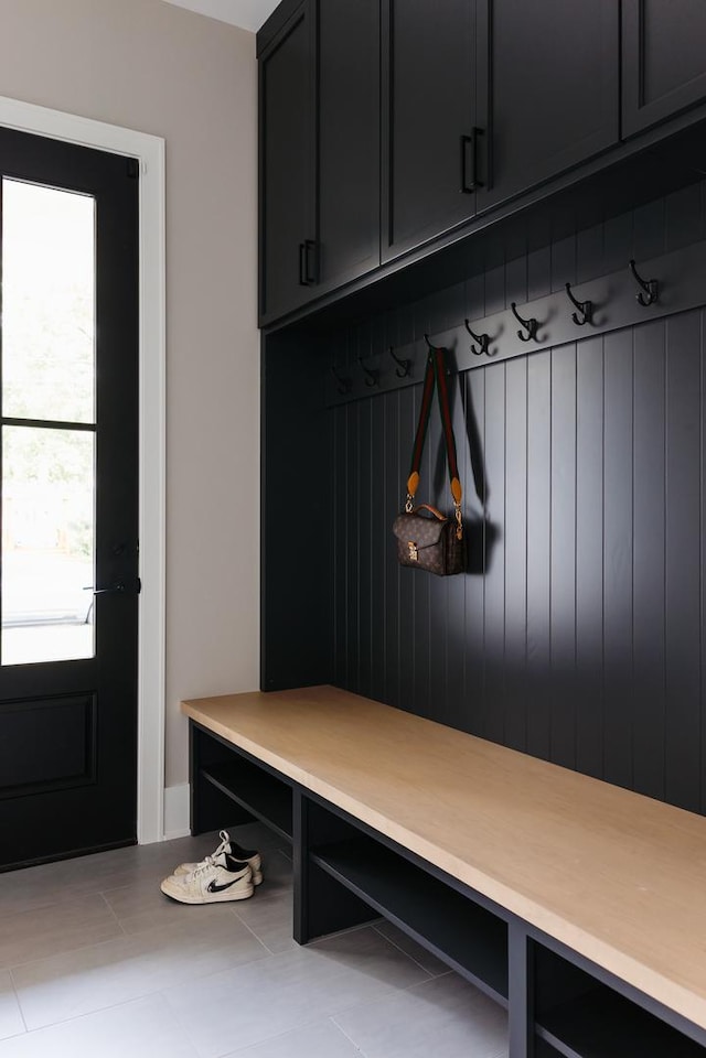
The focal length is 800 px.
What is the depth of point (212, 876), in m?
2.258
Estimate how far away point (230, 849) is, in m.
2.365
